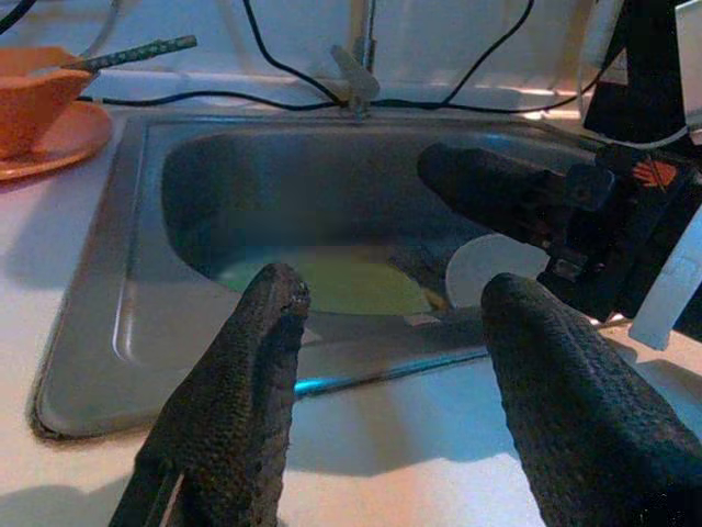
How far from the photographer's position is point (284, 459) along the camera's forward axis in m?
0.081

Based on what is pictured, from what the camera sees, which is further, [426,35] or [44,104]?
[426,35]

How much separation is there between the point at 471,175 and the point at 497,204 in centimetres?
1.7

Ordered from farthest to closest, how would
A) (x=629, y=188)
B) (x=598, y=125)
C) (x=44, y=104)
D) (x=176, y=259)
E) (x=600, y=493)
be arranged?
(x=598, y=125) > (x=44, y=104) > (x=176, y=259) > (x=629, y=188) > (x=600, y=493)

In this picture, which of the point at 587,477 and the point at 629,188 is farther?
the point at 629,188

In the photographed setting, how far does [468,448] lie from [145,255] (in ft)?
0.557

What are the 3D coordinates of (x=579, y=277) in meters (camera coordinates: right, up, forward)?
(0.085, -0.003, 0.165)

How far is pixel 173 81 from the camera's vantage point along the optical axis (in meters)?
0.498

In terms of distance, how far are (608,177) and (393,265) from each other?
0.377 meters

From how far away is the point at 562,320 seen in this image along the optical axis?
78 mm

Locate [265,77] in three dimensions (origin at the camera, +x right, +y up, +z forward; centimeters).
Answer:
(-10.7, 22.9, 52.7)

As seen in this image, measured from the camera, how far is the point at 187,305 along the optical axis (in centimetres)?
17.9

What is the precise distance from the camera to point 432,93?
626 mm

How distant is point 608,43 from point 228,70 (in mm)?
474

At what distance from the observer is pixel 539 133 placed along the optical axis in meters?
0.573

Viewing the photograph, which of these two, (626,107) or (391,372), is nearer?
(391,372)

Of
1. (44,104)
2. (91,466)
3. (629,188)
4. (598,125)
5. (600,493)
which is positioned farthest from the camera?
(598,125)

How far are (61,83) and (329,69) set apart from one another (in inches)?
13.14

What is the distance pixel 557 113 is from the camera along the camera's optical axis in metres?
0.662

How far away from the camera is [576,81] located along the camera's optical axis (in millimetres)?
601

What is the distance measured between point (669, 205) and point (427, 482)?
0.385 ft

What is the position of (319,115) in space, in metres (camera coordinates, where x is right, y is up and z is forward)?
(-0.042, 0.182, 0.525)

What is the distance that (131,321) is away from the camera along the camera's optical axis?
0.167 m
